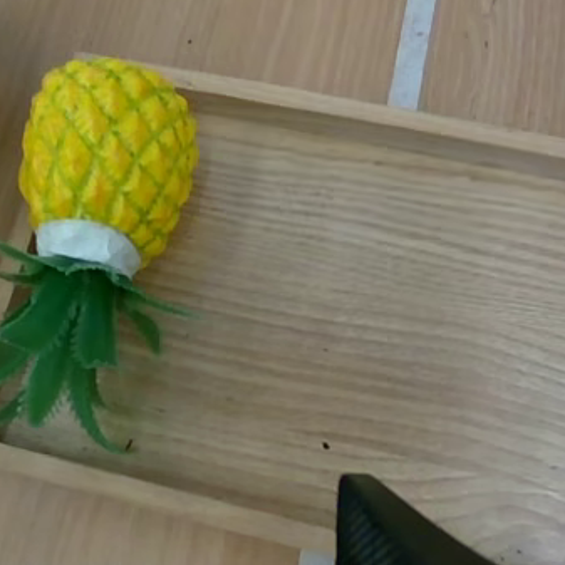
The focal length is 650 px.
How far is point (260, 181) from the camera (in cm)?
25.1
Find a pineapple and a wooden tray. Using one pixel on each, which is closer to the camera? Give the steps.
Pineapple: pixel (109, 145), depth ~ 19.6 cm
Wooden tray: pixel (497, 321), depth ~ 23.2 cm
Comparison: 19.6 < 23.2
Closer: pineapple
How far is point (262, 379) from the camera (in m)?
0.23
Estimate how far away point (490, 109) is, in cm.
26.2
